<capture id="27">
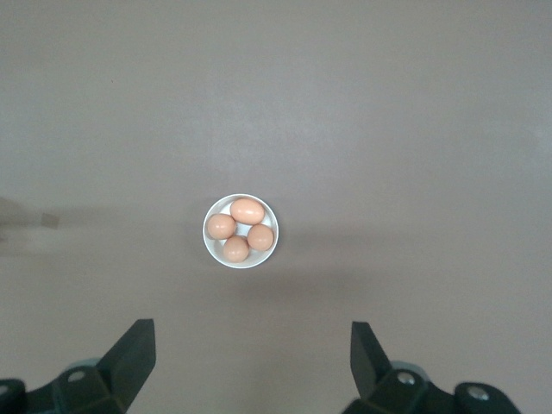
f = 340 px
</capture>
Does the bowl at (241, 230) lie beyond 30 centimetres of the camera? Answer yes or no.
yes

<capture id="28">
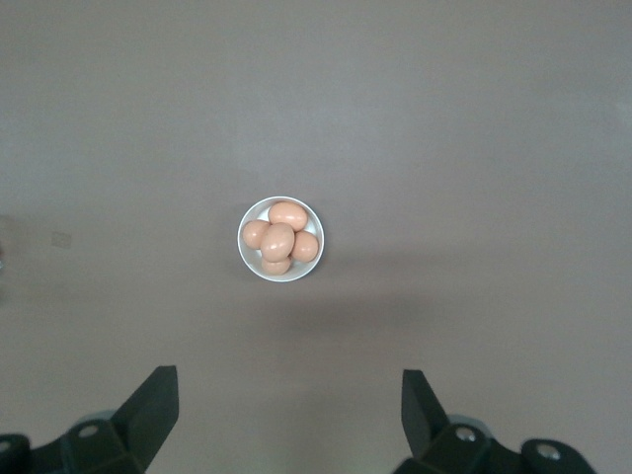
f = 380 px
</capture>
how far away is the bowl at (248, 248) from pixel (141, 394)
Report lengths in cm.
around 42.4 centimetres

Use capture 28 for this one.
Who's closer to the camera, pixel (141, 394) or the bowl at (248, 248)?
pixel (141, 394)

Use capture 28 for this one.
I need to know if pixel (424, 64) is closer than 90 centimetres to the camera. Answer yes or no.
yes

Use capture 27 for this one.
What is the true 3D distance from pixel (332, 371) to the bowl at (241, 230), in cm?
around 30.4 centimetres

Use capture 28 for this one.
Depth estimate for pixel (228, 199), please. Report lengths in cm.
around 57.0 centimetres

